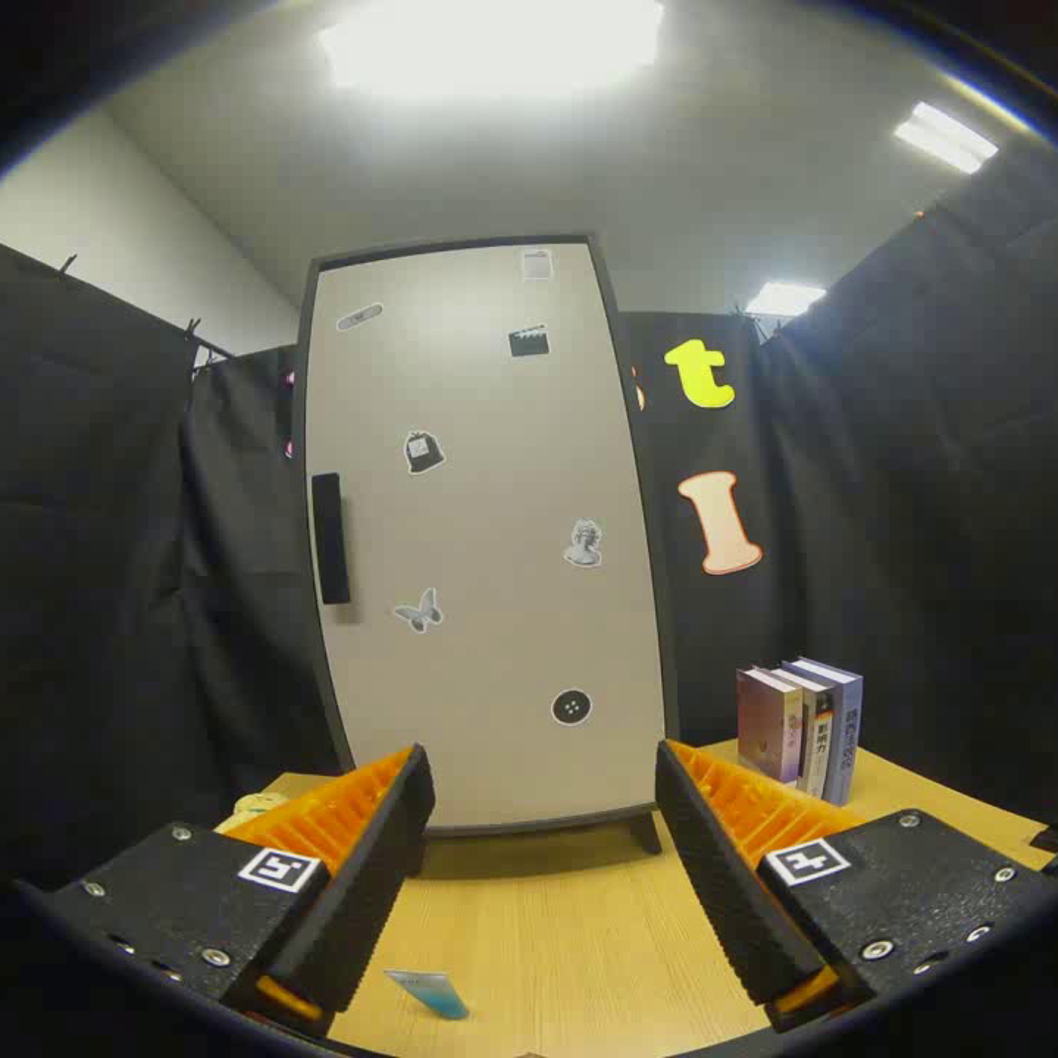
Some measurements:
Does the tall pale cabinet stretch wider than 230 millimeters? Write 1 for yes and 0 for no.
1
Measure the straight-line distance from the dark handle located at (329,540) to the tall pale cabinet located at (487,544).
The distance is about 155 millimeters.
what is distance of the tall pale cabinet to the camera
It's 455 millimeters away.
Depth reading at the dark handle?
That's 435 millimeters.
